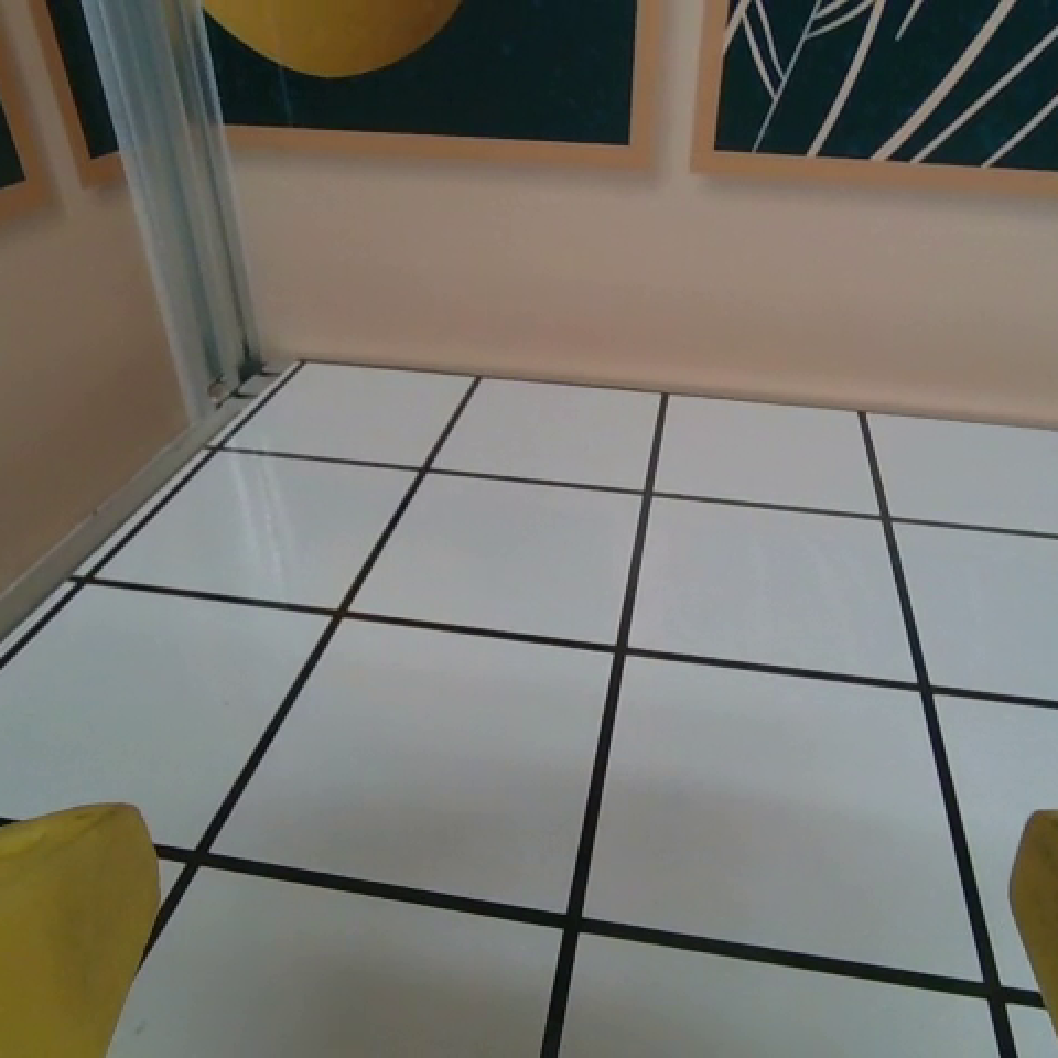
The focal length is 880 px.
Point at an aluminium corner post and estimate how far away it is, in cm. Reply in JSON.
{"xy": [188, 197], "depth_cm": 45.1}
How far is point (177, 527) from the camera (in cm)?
35.0
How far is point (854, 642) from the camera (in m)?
0.301
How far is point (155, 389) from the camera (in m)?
0.461
